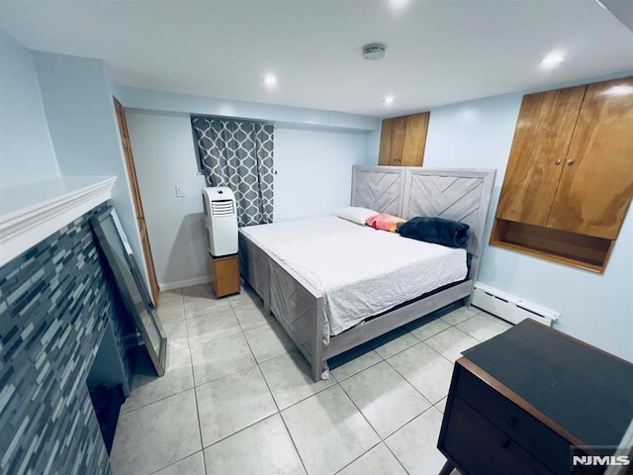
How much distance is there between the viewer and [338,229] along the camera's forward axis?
319 centimetres

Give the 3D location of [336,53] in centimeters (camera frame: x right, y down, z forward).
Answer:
(13, -114, 154)

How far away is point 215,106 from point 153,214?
1.37 m

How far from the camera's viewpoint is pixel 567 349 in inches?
41.0

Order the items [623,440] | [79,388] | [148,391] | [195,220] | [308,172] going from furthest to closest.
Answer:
[308,172]
[195,220]
[148,391]
[79,388]
[623,440]

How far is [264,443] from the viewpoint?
1412mm

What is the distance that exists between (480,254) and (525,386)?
198cm

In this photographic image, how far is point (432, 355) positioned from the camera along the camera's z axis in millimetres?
2078

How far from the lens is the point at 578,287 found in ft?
6.86

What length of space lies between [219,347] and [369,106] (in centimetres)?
302

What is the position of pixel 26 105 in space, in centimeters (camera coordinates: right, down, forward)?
(-167, -76, 143)

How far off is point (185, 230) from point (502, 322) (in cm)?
365

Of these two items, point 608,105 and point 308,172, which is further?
point 308,172

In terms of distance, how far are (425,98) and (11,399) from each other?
3303 mm

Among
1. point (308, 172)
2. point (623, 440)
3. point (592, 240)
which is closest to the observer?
point (623, 440)

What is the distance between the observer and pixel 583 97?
1918mm

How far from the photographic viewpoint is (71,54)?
1585mm

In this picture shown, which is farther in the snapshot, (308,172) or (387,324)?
(308,172)

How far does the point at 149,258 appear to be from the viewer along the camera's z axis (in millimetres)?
2727

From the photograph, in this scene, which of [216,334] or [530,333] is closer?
[530,333]

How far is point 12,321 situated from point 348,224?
10.00ft

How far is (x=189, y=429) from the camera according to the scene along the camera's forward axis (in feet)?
4.86

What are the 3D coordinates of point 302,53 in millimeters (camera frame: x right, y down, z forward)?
(-90, -1149, 1552)
